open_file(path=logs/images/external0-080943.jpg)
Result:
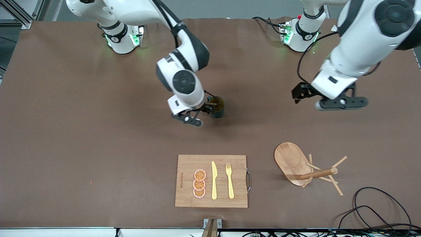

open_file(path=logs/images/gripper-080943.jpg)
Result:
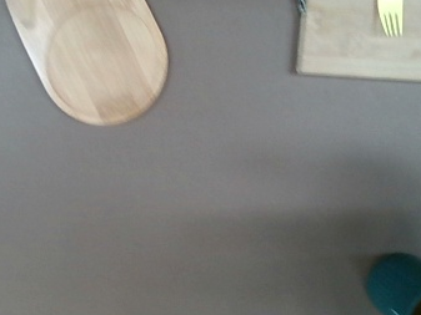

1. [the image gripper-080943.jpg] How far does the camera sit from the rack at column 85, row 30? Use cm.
50.5
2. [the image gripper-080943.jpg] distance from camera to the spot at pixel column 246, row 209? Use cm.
56.0
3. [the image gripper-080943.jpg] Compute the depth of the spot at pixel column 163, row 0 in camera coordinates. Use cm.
52.1
